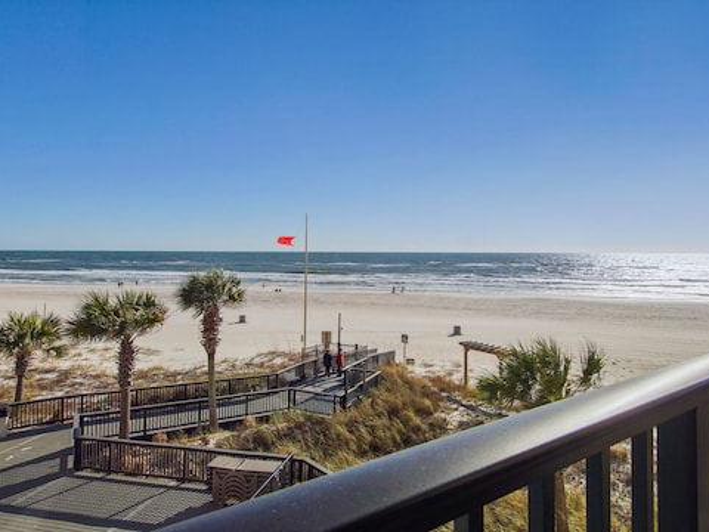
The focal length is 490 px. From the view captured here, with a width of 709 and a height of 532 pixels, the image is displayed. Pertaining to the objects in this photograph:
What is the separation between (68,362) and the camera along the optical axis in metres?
19.6

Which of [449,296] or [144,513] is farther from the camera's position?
[449,296]

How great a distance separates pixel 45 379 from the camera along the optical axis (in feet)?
55.8

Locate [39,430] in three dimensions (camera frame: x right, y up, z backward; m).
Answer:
(-6.77, -3.55, -10.93)

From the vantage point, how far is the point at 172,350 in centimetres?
2209

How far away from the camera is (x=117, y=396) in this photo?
44.6 ft

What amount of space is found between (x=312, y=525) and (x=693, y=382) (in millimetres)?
787

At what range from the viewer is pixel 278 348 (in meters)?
22.9

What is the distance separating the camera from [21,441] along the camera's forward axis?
10.3 metres

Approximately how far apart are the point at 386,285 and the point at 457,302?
16.1 metres

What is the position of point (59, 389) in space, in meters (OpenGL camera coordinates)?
(-9.14, -3.85, -15.77)

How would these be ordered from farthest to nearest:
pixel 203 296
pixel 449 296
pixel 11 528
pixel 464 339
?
pixel 449 296 → pixel 464 339 → pixel 203 296 → pixel 11 528

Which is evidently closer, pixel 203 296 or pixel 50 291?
pixel 203 296

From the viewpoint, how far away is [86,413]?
464 inches

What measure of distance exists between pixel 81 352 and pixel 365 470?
955 inches

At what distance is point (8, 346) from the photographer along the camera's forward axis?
12.2m

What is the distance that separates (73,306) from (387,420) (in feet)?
111

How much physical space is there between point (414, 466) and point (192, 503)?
8.15 meters

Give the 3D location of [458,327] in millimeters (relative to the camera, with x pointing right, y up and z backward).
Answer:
(5549, -3266, -25927)

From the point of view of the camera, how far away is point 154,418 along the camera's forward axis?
1151cm

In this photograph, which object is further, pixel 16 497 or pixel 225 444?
pixel 225 444

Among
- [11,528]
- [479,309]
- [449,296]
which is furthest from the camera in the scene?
[449,296]

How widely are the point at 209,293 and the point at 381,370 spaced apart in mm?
6063
